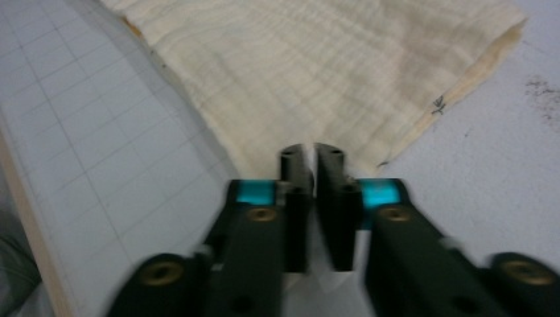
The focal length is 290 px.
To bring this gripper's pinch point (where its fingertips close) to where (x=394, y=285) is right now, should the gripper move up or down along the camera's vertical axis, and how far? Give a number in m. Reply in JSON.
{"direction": "down", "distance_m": 0.018}

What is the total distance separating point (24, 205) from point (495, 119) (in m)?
0.217

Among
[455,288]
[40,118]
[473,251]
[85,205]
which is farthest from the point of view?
[40,118]

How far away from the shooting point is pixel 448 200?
11.3 centimetres

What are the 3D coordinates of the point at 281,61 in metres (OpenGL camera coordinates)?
(0.001, 0.052, -0.156)

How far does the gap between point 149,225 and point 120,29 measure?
0.135 meters

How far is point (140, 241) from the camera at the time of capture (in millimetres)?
117

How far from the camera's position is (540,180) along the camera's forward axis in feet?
0.374

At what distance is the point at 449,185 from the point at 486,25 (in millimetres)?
87

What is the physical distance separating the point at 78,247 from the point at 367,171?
12.5 centimetres

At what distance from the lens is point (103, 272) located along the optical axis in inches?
4.43

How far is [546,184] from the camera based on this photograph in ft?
0.371

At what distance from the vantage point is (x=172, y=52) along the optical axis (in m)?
0.167

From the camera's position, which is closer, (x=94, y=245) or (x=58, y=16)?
(x=94, y=245)

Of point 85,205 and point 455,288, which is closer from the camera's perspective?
point 455,288

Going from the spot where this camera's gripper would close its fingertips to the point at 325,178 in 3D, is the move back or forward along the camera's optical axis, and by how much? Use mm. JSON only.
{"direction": "back", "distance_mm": 31}

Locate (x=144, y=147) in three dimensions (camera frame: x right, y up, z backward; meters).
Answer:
(-0.065, 0.005, -0.138)

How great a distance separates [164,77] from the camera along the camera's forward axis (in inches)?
6.25

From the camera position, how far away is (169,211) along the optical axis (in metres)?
0.122

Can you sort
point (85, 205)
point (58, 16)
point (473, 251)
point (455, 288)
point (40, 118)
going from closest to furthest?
point (455, 288) < point (473, 251) < point (85, 205) < point (40, 118) < point (58, 16)

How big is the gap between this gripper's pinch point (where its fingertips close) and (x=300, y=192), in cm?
3.9

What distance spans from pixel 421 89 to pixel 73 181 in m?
0.172

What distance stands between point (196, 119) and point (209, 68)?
0.034 meters

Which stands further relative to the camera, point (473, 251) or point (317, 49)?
point (317, 49)

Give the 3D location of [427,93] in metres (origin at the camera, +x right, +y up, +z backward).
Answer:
(0.071, 0.031, -0.138)

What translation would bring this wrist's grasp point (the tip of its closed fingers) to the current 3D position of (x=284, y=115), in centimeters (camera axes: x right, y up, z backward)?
(-0.6, 2.7, -2.7)

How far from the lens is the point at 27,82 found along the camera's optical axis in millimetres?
167
